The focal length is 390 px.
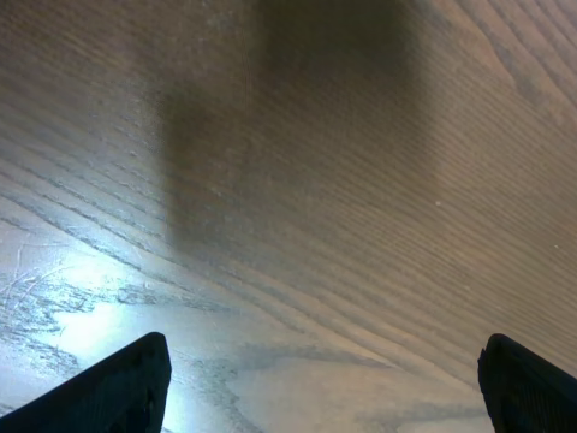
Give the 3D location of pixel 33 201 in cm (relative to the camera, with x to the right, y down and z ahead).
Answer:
(-10.8, -0.6, 17.3)

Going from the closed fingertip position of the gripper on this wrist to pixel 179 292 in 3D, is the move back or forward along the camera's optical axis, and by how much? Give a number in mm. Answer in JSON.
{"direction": "forward", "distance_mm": 99}

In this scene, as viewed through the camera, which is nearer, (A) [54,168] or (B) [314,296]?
(A) [54,168]

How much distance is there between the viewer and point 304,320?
21.3cm

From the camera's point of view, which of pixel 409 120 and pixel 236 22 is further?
pixel 409 120

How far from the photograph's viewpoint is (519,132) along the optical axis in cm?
23.0

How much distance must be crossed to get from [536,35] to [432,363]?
0.21 m

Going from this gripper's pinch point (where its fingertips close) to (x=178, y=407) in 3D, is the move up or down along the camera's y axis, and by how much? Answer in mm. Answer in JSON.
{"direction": "down", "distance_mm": 63}

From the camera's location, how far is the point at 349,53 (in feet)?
0.65

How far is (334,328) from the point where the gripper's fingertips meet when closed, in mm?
128

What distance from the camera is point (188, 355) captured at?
0.656ft

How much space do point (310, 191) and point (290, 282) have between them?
4.9 centimetres

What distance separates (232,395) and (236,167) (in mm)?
119

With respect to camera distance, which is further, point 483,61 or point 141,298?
point 483,61

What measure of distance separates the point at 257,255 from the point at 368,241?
2.44 inches

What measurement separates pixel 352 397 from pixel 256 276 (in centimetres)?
9.7

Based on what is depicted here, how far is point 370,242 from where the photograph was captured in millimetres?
216

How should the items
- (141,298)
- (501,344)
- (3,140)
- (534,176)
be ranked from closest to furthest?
(501,344) → (3,140) → (141,298) → (534,176)

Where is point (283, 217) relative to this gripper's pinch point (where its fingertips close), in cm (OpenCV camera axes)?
(-0.9, -3.4, 10.6)

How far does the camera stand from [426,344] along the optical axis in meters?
0.23

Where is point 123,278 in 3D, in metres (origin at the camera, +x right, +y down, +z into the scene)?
(-0.076, 0.029, 0.187)

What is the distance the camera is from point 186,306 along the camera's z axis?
19.6 cm

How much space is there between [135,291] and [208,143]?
7.8 centimetres

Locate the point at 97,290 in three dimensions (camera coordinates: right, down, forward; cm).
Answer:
(-8.7, 3.4, 18.5)

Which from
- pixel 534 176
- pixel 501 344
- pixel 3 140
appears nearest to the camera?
pixel 501 344

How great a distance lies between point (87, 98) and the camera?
0.17m

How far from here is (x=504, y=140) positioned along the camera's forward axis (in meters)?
0.23
